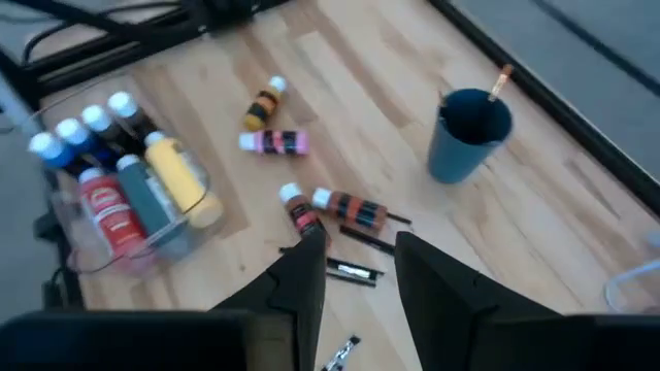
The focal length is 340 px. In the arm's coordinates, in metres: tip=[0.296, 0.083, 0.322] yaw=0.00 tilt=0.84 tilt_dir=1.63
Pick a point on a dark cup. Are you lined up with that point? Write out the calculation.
Dark cup: pixel (472, 124)
Going straight down, the gripper lands at: (355, 327)
Gap right in the image ≈ 0.158 m
Gap up in the image ≈ 0.238 m
Image right, in the arm's axes = (cos(yaw), sin(yaw)) = (cos(0.00), sin(0.00)) = (1.000, 0.000)
Image up, in the arm's axes = (-sin(yaw), cos(yaw)) = (0.000, 1.000)
Move = gap right · image right + gap up · image up = 0.158 · (1.000, 0.000) + 0.238 · (0.000, 1.000) = (0.158, 0.238) m
Target = tip + move = (0.296, 0.083) + (0.158, 0.238) = (0.454, 0.321) m
Length of the move = √(0.158² + 0.238²) = 0.286 m
Lined up (within 0.02 m)? 0.286 ≥ 0.02, so no
